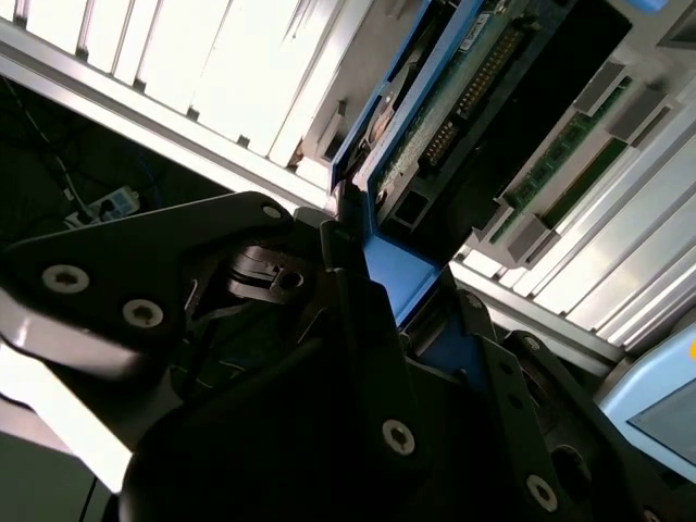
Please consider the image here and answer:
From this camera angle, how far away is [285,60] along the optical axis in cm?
29.1

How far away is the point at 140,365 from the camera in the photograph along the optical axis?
6.5 cm

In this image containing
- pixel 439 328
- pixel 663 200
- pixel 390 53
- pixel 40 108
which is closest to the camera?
pixel 439 328

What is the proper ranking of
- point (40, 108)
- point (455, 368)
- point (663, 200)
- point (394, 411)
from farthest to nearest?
point (40, 108)
point (663, 200)
point (455, 368)
point (394, 411)

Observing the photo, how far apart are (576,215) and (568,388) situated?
281 millimetres

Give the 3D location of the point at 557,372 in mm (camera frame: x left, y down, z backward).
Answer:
(-56, 30, -113)

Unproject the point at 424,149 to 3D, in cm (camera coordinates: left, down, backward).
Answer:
(-2.3, -3.2, -12.5)

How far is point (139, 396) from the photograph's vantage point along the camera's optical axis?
0.067m

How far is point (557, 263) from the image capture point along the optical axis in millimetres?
370

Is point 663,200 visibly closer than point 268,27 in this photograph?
No

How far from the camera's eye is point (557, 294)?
1.265ft

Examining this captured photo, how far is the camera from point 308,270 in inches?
4.35

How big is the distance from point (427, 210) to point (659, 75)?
0.869 feet

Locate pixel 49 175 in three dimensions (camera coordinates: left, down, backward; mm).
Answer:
(838, -234, -1200)

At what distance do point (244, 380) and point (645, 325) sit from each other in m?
0.450

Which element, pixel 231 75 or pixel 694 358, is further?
pixel 694 358

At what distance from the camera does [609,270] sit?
37.4cm

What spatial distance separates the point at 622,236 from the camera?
357 mm

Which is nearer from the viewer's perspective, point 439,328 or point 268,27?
point 439,328

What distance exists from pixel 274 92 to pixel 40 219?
129.0cm

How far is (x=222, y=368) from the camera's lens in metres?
1.560

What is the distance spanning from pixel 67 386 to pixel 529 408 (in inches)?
3.29

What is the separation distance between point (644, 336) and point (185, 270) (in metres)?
0.458
